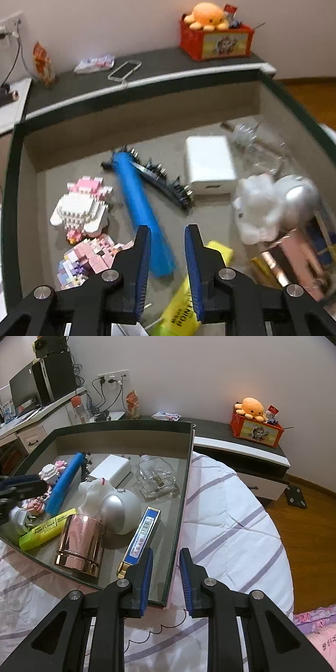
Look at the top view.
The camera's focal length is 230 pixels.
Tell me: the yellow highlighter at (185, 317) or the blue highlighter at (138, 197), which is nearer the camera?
Pretty sure it's the yellow highlighter.
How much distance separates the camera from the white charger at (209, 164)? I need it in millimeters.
That's 187 mm.
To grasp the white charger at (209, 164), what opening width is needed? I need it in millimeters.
The white charger at (209, 164): about 42 mm.
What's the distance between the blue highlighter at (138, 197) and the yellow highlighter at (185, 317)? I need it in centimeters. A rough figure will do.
Roughly 10 cm in a straight line.
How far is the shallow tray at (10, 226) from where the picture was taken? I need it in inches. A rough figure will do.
About 5 in.
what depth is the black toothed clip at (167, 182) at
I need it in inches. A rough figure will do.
Somewhere near 8 in.
